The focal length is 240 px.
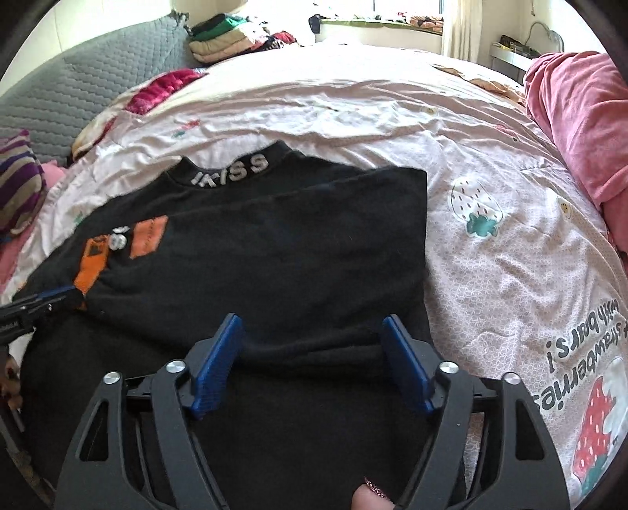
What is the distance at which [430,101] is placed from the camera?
325 millimetres

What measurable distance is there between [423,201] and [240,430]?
0.196 metres

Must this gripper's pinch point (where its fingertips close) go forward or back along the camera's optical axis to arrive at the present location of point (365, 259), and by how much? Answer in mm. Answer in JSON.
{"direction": "forward", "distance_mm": 26}

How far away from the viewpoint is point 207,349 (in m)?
0.083

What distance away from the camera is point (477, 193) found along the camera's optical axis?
18.9cm

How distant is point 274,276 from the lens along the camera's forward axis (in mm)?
160

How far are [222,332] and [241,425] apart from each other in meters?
0.054

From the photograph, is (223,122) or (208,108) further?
(208,108)

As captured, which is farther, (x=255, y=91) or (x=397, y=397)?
(x=255, y=91)

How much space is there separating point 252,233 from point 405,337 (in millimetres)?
140

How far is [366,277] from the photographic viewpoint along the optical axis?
14.6cm

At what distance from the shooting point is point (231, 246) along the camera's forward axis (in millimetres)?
182

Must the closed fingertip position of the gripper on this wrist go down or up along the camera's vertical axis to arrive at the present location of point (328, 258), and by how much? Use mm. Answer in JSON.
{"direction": "up", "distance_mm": 36}

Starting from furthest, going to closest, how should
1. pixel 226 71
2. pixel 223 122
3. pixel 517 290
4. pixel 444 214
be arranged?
pixel 226 71, pixel 223 122, pixel 444 214, pixel 517 290

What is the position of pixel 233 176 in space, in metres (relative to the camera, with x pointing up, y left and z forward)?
(0.085, 0.083, 0.235)

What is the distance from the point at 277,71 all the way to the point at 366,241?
0.746m

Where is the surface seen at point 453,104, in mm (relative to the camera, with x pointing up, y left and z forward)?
(279, -257, 315)

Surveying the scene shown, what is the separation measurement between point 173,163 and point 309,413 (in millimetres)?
345

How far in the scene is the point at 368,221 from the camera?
0.171 metres

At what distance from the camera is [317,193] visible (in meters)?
0.194

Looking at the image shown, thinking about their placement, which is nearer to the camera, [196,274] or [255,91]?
[196,274]

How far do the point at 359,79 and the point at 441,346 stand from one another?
519mm

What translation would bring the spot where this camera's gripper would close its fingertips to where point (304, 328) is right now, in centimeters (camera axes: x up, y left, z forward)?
(-0.5, 0.5, 0.7)

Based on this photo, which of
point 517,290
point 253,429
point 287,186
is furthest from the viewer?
point 287,186

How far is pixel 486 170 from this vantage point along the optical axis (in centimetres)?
21.0

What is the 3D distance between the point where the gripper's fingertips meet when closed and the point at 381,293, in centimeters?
4.3

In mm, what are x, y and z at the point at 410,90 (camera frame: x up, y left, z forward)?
(323, -190, 353)
